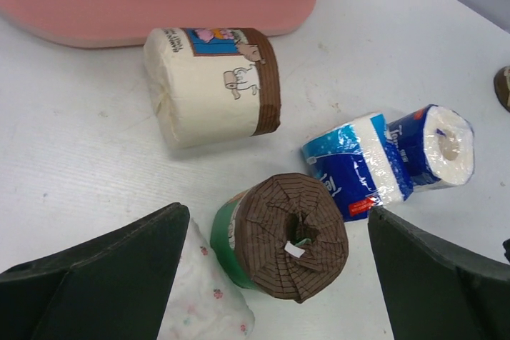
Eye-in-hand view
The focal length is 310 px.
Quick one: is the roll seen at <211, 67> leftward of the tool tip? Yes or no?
Yes.
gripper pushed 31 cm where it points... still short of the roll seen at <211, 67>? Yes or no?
No.
